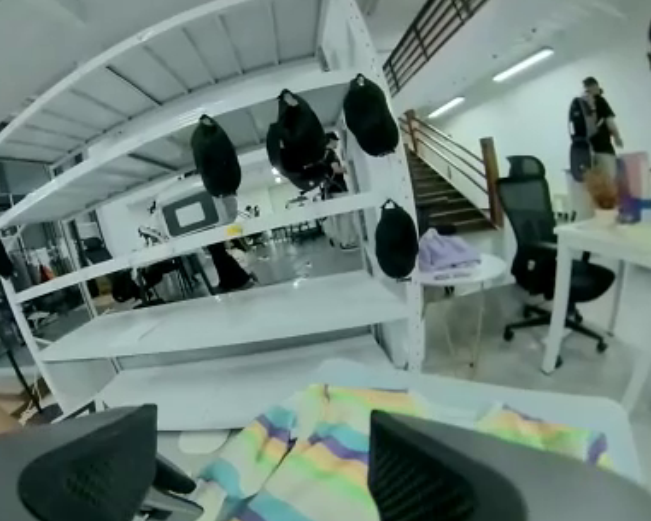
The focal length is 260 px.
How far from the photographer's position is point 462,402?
0.42 metres

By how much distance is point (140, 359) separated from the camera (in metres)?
1.49

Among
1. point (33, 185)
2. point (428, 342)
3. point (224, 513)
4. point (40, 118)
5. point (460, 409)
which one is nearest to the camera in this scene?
point (224, 513)

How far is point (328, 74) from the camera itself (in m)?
0.78

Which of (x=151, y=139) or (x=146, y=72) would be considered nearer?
(x=151, y=139)

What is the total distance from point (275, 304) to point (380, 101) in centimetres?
89.2

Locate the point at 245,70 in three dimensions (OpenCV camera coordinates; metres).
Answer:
(-0.386, -1.067, 1.235)

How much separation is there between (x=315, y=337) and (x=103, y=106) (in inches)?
71.20

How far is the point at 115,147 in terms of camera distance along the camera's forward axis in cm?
71.9

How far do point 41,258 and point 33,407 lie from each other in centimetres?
386.2

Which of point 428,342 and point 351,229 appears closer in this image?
point 428,342

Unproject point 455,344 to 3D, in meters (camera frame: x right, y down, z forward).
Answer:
(0.878, 0.528, 1.650)

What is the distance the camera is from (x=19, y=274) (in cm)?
256.2

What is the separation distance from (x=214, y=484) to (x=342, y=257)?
137.52 inches

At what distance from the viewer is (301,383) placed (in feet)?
4.05

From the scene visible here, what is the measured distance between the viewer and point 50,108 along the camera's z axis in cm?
67.2

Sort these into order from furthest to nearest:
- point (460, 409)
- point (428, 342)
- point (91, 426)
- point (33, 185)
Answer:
point (33, 185)
point (428, 342)
point (460, 409)
point (91, 426)

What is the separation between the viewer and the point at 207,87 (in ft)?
4.07

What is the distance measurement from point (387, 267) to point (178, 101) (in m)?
1.45

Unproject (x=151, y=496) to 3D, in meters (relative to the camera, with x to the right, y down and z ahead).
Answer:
(-0.167, 0.248, 0.163)

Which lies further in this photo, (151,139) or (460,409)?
(151,139)

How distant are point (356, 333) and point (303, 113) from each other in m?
1.30

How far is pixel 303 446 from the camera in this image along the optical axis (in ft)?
1.17
